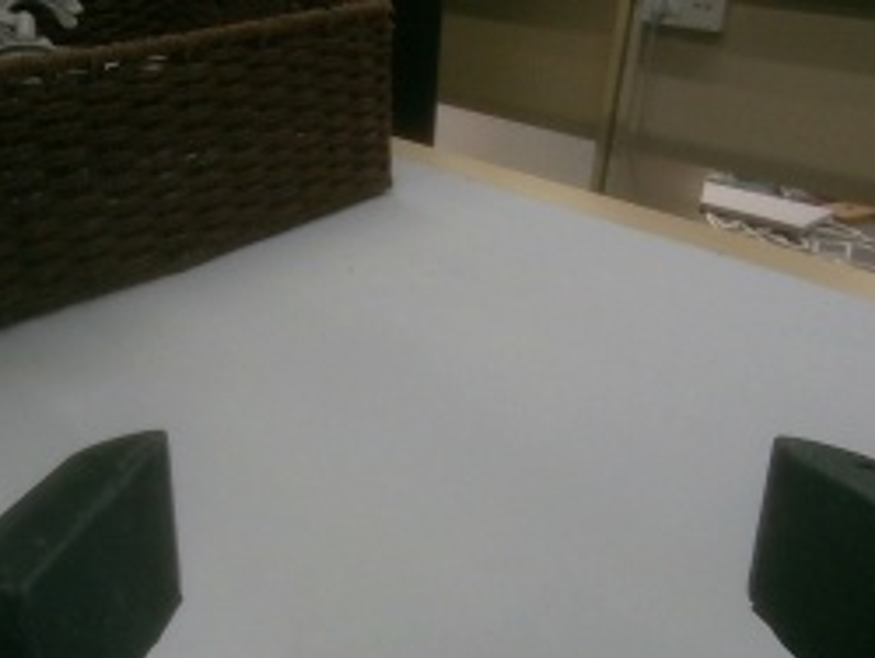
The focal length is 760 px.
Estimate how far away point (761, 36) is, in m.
1.512
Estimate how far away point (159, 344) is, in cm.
37.5
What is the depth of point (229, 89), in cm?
42.2
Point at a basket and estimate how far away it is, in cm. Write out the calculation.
Location: (92, 162)
Edges: (1, 57), (82, 295)
Span in pixels = √((82 - 1)² + (295 - 57)²) = 251 px
Real span ≈ 11.6 cm
Depth = focal length × real span / span in pixels = 760 × 11.6 / 251 = 35.1 cm
